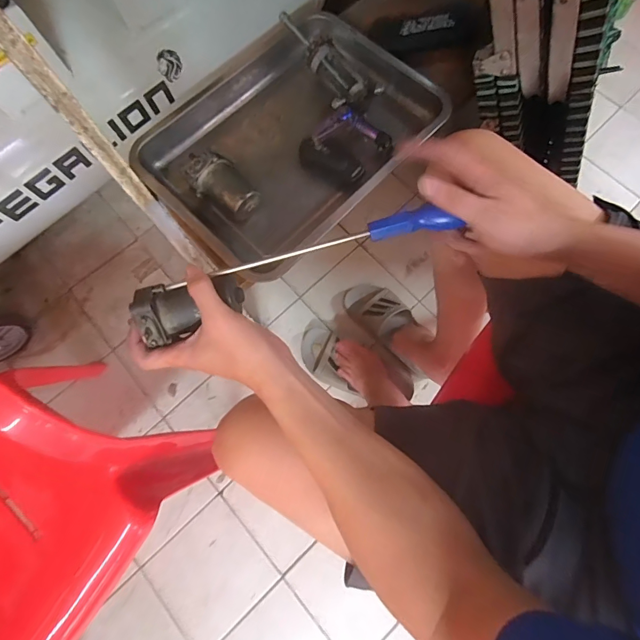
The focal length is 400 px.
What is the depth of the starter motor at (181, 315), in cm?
38.2
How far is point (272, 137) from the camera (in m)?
0.553
